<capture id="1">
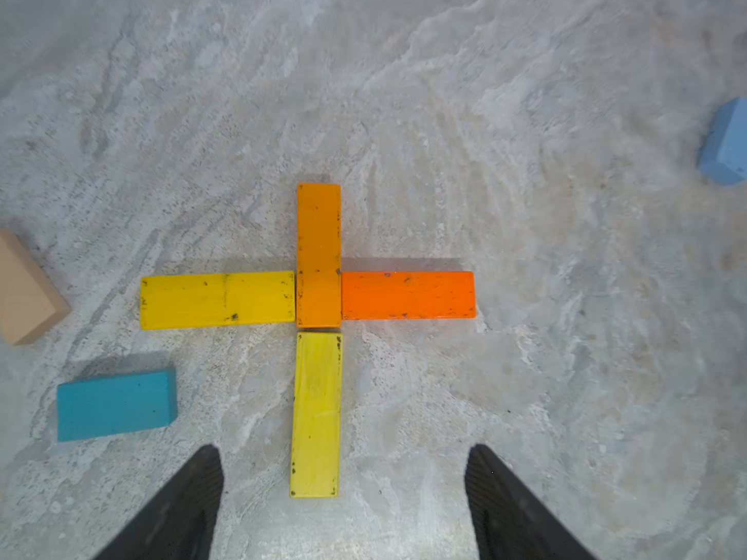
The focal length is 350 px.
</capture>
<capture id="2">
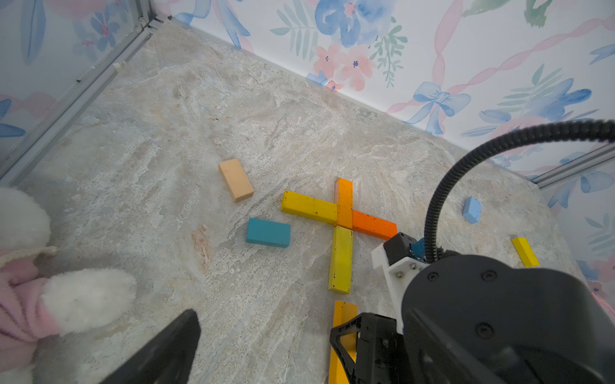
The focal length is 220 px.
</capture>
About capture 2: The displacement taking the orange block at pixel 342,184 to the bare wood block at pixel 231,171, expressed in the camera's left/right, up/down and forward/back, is 17.3 cm left, 1.6 cm up and 6.4 cm back.
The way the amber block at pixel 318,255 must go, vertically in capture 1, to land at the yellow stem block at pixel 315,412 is down.
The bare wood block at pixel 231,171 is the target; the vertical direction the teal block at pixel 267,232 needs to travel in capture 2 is up.
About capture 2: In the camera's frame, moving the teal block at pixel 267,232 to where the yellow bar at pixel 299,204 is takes 4.3 cm right, 3.4 cm up and 3.7 cm forward.
